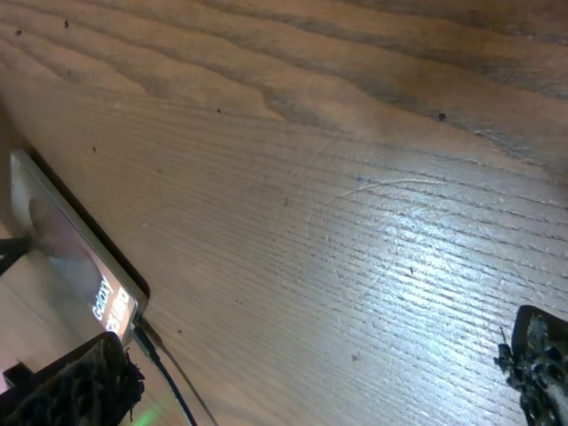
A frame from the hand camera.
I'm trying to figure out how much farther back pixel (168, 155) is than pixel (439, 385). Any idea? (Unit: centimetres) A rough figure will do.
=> 5
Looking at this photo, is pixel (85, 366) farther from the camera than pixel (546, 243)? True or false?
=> False
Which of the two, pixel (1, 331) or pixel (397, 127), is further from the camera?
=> pixel (1, 331)
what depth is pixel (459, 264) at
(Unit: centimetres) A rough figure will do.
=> 14
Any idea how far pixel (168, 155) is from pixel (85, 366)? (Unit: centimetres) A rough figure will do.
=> 15
